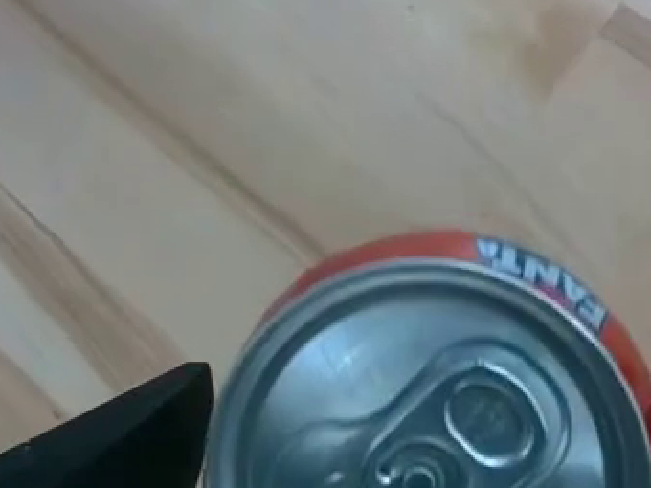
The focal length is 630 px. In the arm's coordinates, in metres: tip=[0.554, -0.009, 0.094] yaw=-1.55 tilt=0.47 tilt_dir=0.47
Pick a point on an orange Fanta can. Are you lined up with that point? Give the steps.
Orange Fanta can: at (439, 456)
Spot straight below the gripper: (461, 397)
Error right in the picture ≈ 0.003 m
Error up in the picture ≈ -0.002 m
Picture right, in the arm's axes = (cos(yaw), sin(yaw)) = (cos(-1.55), sin(-1.55)) = (0.021, -1.000)
Picture up, in the arm's axes = (-sin(yaw), cos(yaw)) = (1.000, 0.021)
Move = error right × picture right + error up × picture up = 0.003 × (0.021, -1.000) + (-0.002) × (1.000, 0.021) = (-0.002, -0.003) m
Goal = tip + move = (0.554, -0.009) + (-0.002, -0.003) = (0.552, -0.012) m
Distance to move = √((-0.002)² + (-0.003)²) = 0.004 m
Lined up (within 0.02 m)? 0.004 < 0.02, so yes
